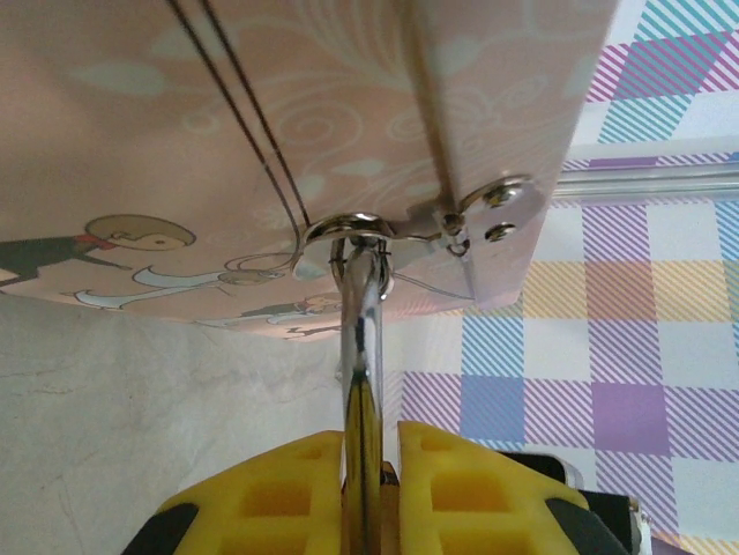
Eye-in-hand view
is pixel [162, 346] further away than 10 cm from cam yep
